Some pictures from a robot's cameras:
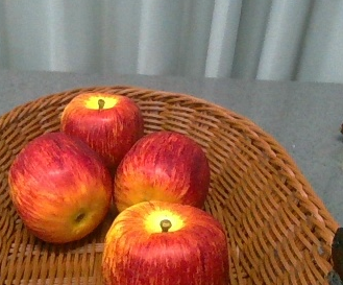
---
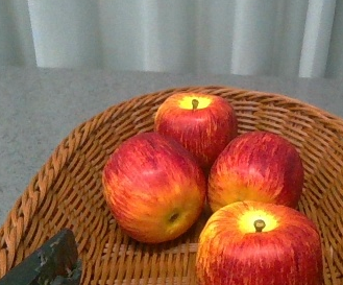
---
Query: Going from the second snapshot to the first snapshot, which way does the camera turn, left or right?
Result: Right.
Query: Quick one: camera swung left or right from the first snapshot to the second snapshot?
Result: Left.
